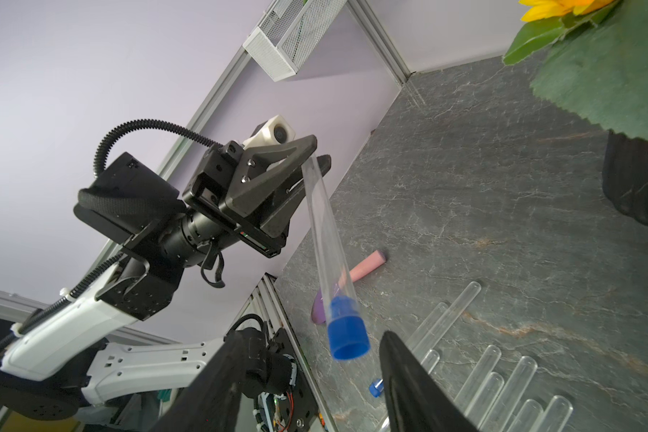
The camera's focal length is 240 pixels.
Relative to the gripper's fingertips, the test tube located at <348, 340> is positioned 13mm right, 11mm up and 5mm back.
